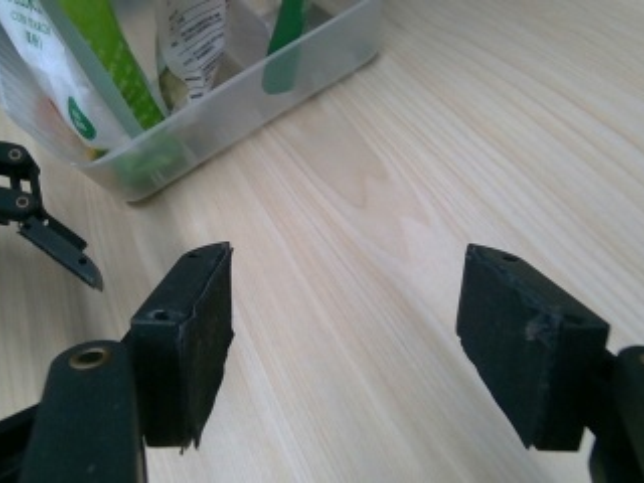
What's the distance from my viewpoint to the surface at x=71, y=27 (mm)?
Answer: around 223 mm
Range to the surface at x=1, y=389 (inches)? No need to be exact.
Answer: around 9 in
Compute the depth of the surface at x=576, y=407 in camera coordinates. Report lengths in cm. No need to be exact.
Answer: around 7 cm
